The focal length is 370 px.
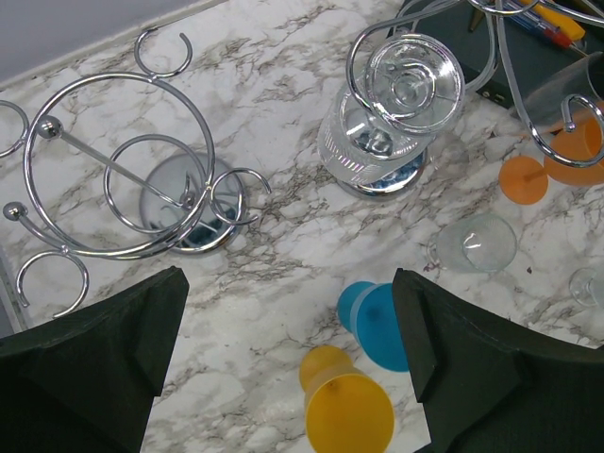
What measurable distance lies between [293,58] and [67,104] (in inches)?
13.26

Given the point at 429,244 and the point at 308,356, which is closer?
the point at 308,356

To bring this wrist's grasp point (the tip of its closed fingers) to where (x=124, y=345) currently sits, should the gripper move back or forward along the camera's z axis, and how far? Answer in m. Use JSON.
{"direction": "back", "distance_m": 0.047}

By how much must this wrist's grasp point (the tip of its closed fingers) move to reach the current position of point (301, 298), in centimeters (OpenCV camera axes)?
(0.2, 7.4, 36.1)

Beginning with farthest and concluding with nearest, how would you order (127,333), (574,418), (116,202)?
(116,202) > (127,333) > (574,418)

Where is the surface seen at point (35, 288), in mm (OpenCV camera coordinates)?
(-365, 77, 495)

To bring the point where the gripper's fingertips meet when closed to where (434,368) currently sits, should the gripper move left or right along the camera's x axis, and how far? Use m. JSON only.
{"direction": "right", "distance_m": 0.044}

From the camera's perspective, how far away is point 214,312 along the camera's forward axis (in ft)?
1.648

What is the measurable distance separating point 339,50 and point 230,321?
16.92 inches

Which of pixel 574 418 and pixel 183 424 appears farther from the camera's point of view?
pixel 183 424

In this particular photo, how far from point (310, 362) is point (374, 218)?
0.707 ft

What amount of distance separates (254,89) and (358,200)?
22.5cm

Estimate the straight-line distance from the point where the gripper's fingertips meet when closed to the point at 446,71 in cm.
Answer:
14.3

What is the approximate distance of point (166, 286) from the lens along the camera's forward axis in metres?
0.132

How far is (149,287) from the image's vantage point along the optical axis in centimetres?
11.9

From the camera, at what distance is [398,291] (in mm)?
151

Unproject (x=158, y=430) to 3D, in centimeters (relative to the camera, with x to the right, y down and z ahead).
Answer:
(-19.3, 26.2, 48.0)

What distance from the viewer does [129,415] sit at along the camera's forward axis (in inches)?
4.15

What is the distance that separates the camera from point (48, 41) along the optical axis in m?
0.515

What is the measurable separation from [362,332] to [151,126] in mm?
411

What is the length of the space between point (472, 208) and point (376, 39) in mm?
295

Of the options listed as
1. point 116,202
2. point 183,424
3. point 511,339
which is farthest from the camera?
point 116,202

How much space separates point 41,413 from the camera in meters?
0.070

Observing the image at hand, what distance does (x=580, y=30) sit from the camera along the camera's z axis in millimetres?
517

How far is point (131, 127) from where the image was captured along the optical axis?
0.529 m

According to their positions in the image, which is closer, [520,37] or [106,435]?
[106,435]

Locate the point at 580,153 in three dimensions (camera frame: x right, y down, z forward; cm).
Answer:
(29.7, -8.4, 39.4)
